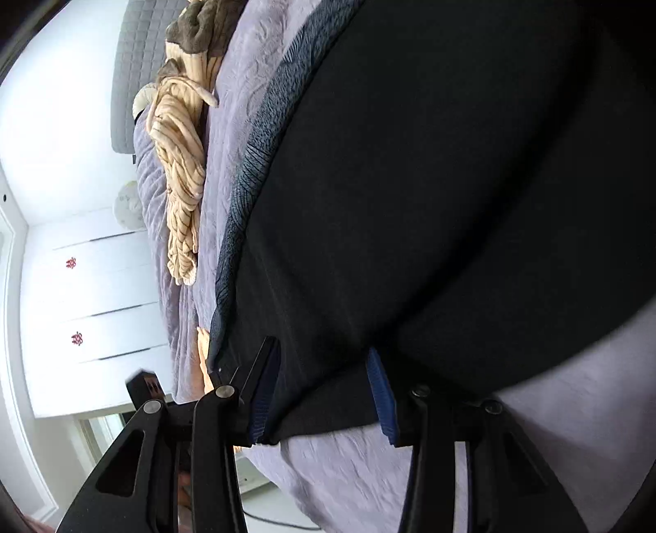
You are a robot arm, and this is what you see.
The actual distance between the point at (290, 128) and the point at (315, 258) is close to 78 mm.
The point at (315, 258) sits 135 mm from the camera.
As for the point at (118, 375) and the point at (304, 150), the farther away is the point at (118, 375).
Looking through the camera, the point at (379, 303) is about 100 mm away.
The real-world distance between the point at (118, 375) and the point at (379, 303) is approximately 2200 mm.
